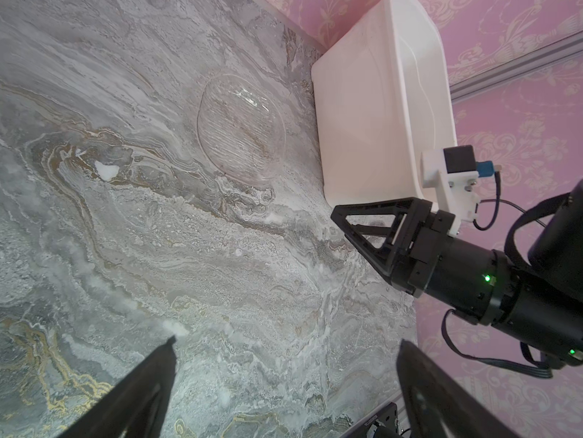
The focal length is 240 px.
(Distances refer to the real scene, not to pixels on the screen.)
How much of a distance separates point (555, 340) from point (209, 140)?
38.2 cm

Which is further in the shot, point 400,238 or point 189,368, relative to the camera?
point 189,368

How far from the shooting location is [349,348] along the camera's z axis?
0.493 m

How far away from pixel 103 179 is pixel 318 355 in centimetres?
40.1

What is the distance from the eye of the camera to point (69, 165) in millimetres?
233

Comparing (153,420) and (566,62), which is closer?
(153,420)

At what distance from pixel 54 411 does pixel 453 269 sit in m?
0.363

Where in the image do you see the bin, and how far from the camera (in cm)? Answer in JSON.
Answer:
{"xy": [375, 113], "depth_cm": 37.6}

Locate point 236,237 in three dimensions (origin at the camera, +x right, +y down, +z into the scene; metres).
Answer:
(-0.079, 0.024, 0.348)

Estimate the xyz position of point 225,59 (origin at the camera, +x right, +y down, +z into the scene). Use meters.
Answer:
(-0.099, -0.222, 0.360)

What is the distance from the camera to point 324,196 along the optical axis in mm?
485

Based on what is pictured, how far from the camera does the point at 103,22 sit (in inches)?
10.28

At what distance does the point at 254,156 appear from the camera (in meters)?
0.380

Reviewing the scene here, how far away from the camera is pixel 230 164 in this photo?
1.150 feet

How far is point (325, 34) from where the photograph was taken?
52.3cm

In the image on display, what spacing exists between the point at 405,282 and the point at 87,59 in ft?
1.226

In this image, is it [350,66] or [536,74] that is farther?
[536,74]

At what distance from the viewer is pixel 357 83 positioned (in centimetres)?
40.1
